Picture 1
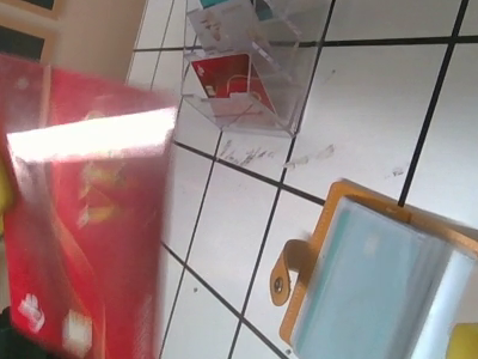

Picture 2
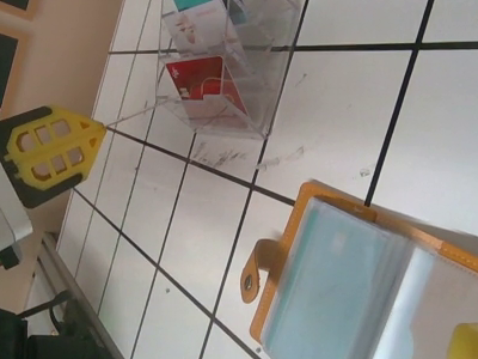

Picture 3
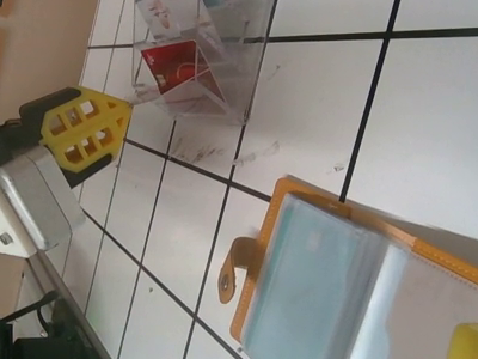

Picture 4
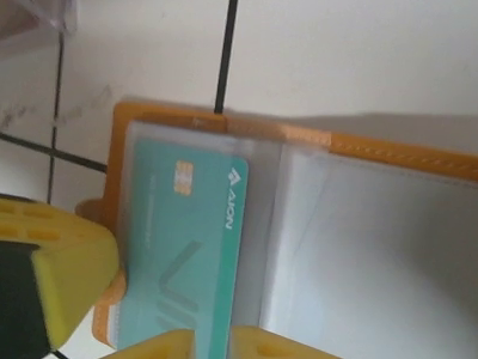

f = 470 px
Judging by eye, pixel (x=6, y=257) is 0.130 m from the camera.
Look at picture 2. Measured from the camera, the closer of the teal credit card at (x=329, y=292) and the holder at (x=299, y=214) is the teal credit card.
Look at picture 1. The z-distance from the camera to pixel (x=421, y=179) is 0.241 m.
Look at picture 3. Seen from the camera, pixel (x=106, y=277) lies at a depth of 0.471 m.
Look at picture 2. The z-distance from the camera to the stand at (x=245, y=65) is 0.322 m.
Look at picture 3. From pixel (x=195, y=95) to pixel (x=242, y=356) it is 0.169 m.
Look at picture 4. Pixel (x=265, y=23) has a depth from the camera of 0.152 m.
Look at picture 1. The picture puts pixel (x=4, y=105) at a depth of 0.112 m.
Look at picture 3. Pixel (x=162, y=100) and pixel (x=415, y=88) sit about 0.184 m from each other.
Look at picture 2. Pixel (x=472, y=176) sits 0.213 m from the camera.
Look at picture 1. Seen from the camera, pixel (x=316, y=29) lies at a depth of 0.328 m.
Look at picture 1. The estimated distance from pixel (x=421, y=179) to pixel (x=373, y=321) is 0.073 m.
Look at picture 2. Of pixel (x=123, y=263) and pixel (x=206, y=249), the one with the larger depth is pixel (x=123, y=263).
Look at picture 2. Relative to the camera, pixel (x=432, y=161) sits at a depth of 0.230 m.
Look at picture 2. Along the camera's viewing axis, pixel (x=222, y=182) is 0.366 m out.
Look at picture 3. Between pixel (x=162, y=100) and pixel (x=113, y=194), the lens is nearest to pixel (x=162, y=100).
